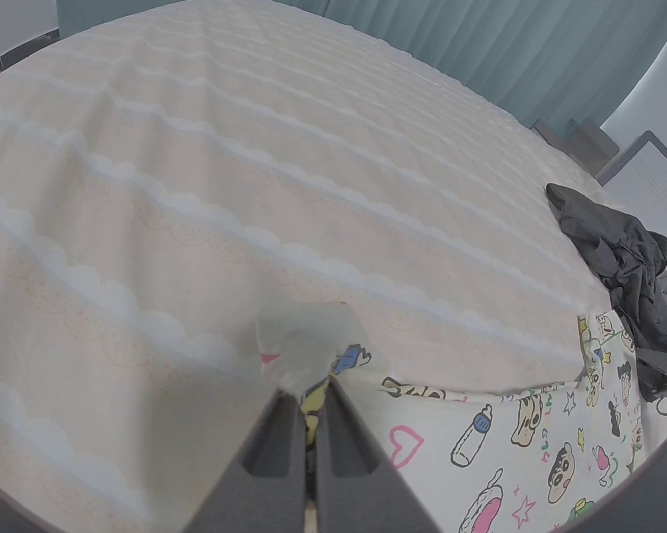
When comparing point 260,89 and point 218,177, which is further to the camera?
point 260,89

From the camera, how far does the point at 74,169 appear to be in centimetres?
12.6

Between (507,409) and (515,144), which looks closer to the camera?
(507,409)

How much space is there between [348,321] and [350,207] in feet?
0.318

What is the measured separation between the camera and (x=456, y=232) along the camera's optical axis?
0.833 ft

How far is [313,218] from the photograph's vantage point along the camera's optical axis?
0.191 m

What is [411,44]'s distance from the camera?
0.940 m

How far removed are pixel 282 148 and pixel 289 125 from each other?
0.044m

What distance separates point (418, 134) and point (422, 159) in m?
0.068

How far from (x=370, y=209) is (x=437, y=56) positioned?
4.202ft

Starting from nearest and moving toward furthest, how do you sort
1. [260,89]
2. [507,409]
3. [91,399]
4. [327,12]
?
[91,399], [507,409], [260,89], [327,12]

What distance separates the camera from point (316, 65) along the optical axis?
366 mm

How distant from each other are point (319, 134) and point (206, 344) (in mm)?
225

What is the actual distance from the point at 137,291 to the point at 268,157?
14.8cm

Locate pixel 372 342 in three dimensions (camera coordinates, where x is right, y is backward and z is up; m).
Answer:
(0.024, -0.159, -0.046)

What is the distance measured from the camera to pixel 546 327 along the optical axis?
24.2 centimetres

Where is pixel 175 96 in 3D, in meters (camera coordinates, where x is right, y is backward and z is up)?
(-0.158, -0.203, 0.168)

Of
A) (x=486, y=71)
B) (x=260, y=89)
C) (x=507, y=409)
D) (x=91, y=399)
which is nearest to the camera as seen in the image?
(x=91, y=399)

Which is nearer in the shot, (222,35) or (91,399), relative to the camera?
(91,399)

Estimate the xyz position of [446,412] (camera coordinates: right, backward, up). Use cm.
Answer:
(6.4, -13.5, -8.2)

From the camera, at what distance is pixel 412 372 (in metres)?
0.159

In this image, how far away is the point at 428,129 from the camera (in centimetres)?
37.9

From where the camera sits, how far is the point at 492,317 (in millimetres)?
213
